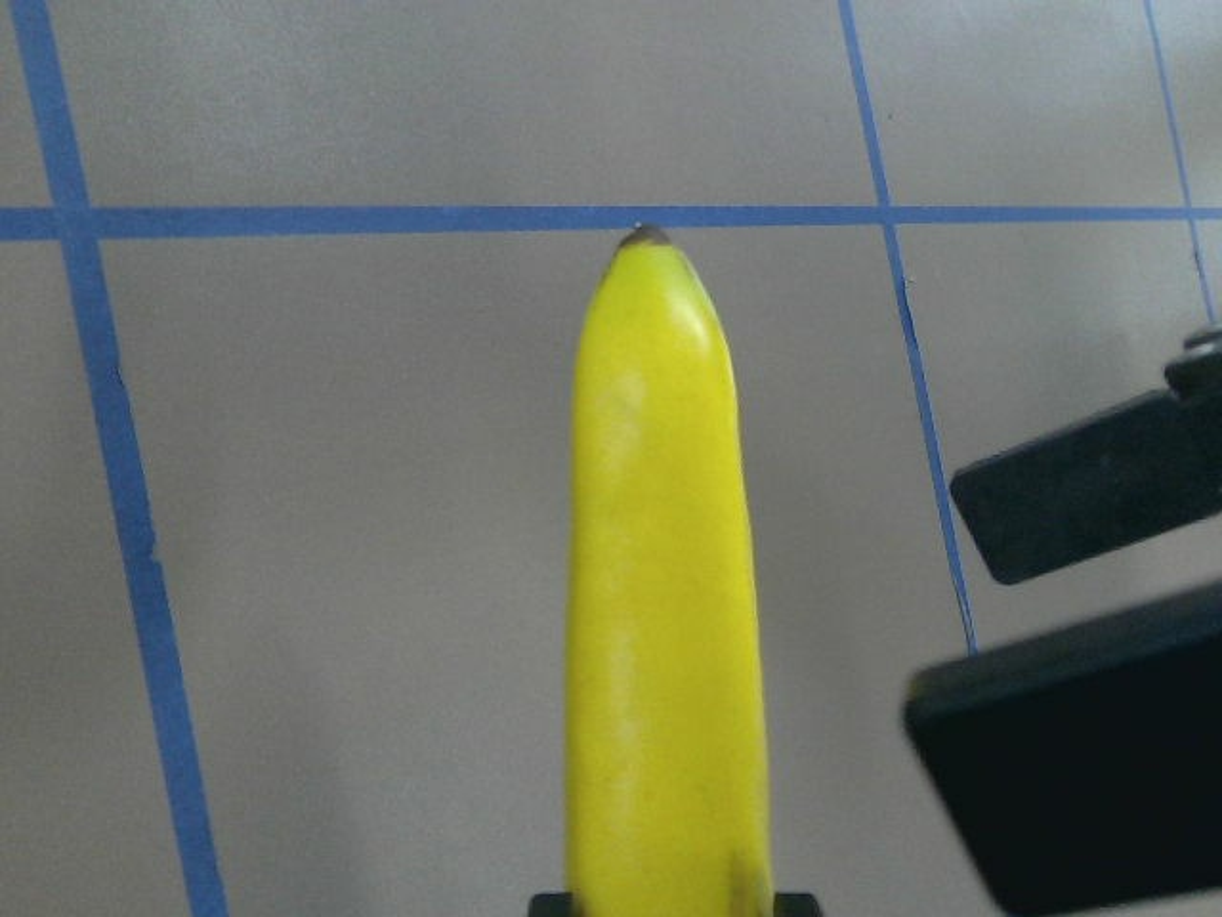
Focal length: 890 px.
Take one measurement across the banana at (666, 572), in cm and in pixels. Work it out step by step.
Physical size ≈ 3.7 cm
Opposite edges: (569, 572), (753, 572)
Size in the image = 753 - 569 = 184 px
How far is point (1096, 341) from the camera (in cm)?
61.3
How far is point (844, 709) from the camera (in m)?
0.44
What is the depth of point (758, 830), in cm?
16.2
